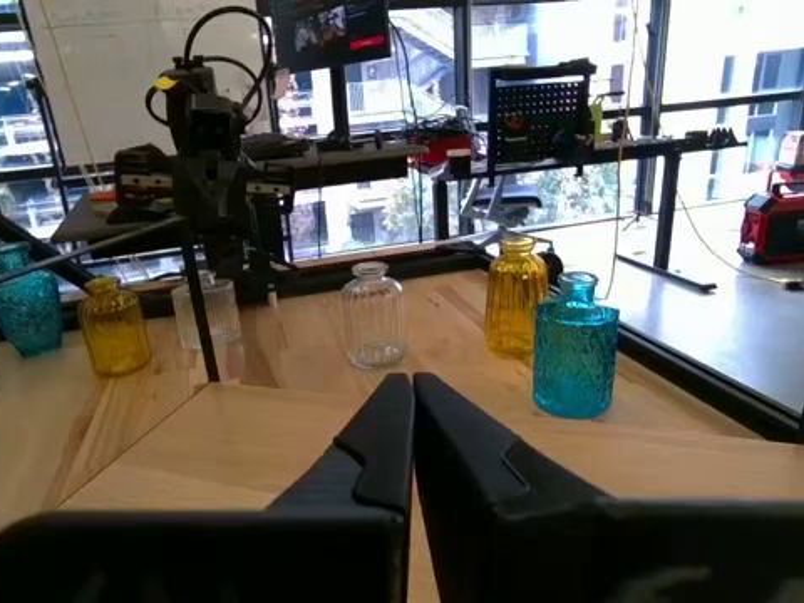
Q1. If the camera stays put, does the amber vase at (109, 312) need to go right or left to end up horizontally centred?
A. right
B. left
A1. A

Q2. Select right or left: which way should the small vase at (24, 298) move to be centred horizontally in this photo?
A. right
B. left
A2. A

